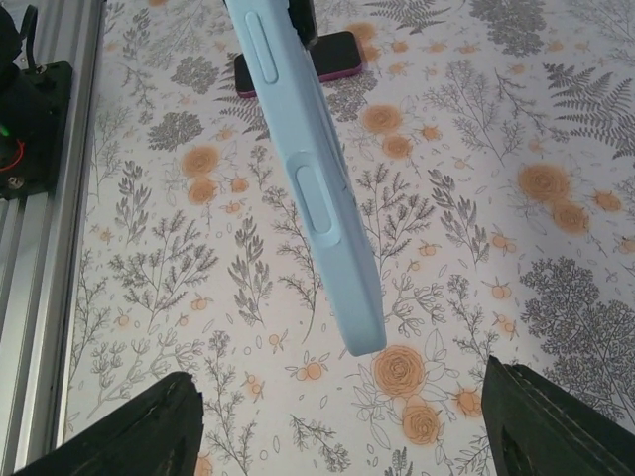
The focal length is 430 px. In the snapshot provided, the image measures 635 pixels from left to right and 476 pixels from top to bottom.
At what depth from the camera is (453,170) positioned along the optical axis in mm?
403

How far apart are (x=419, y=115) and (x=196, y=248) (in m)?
0.262

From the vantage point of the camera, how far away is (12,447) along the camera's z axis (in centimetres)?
33.7

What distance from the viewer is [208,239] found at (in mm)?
405

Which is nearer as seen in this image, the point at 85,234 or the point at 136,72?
the point at 85,234

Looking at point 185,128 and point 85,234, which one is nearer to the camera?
point 85,234

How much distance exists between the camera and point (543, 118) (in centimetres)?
41.8

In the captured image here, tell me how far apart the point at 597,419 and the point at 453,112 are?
419mm

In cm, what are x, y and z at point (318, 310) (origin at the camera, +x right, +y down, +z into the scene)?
(0.2, 6.1, 35.5)

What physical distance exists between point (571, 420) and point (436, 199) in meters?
0.339

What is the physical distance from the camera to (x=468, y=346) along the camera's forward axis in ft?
1.059

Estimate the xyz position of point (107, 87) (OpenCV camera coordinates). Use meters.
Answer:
(-0.256, -0.184, 0.534)

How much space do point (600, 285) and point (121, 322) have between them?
1.322ft

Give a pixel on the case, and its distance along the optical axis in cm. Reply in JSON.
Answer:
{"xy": [316, 189], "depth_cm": 11.5}

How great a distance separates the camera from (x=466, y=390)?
308 mm

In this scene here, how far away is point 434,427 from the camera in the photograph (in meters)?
0.299

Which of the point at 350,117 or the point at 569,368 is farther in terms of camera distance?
the point at 350,117

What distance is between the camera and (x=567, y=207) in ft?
1.203

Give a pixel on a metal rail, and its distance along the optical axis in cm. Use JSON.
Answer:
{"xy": [9, 298], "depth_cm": 40.3}
